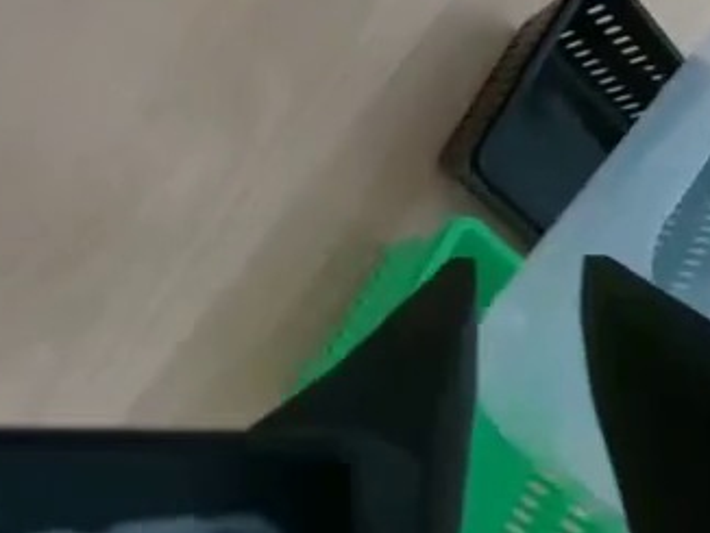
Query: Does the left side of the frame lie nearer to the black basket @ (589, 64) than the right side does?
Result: No.
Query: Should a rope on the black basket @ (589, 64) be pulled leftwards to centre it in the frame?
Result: Yes.
